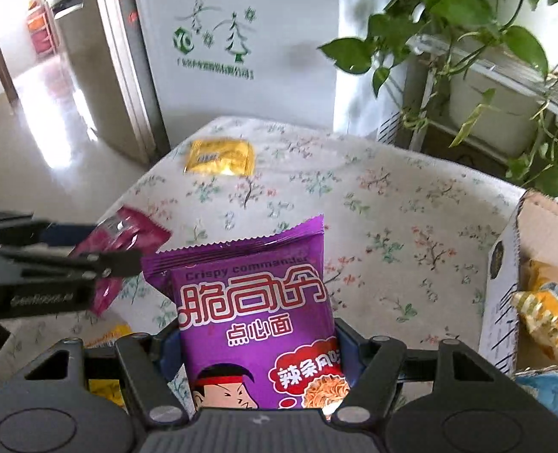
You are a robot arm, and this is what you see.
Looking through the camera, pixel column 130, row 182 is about 82.7 centimeters away.
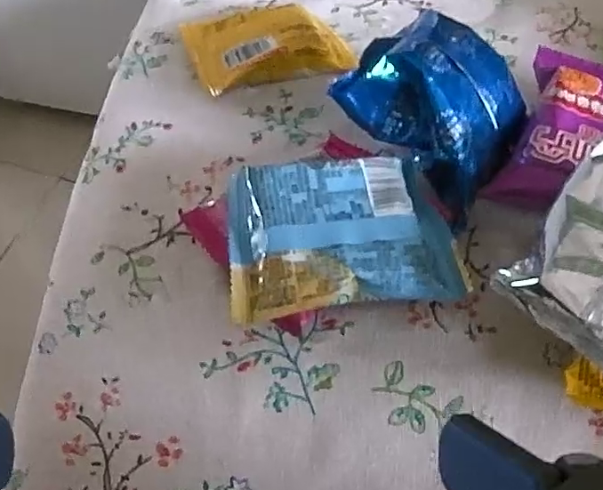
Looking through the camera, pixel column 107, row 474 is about 21.6 centimeters away.
